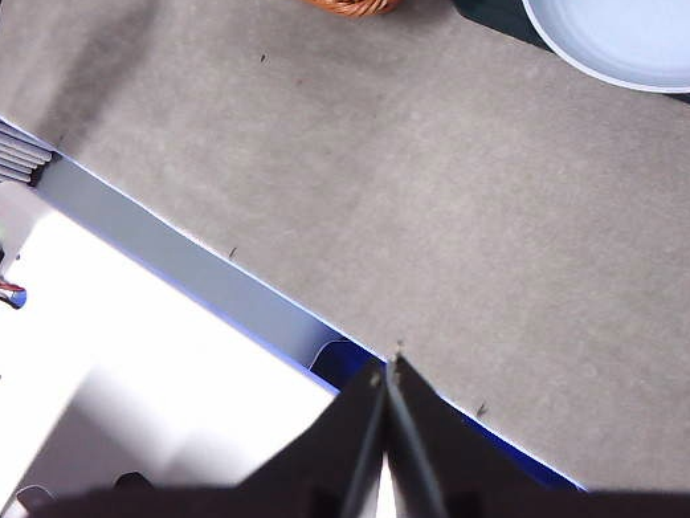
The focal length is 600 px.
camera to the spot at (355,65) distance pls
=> About 45.0 cm.
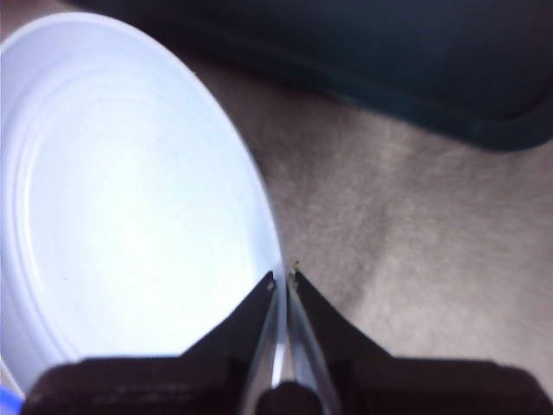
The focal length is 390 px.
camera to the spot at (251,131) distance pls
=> About 19.0 cm.
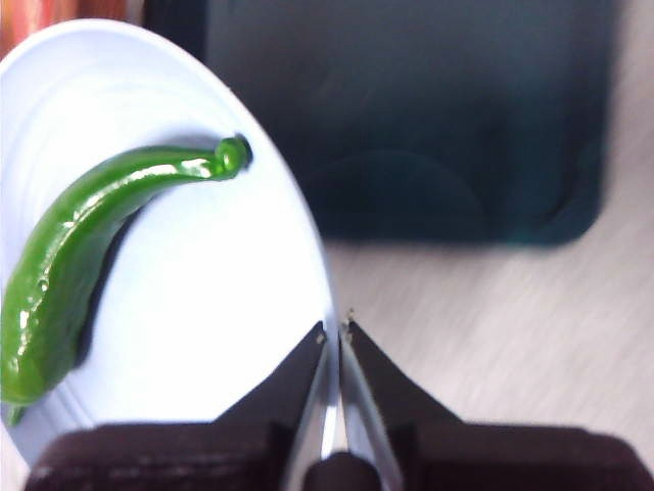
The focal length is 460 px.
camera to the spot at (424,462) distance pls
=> About 5.4 cm.
